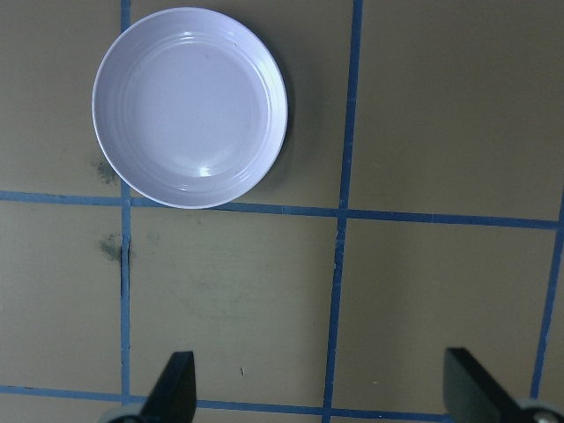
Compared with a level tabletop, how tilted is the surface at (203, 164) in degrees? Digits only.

2

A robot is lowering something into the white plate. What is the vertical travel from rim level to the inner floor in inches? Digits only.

1

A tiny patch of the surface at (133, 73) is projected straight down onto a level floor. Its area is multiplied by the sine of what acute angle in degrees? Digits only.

62

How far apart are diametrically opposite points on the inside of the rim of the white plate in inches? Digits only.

7

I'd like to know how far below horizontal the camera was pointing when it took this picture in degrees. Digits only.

81

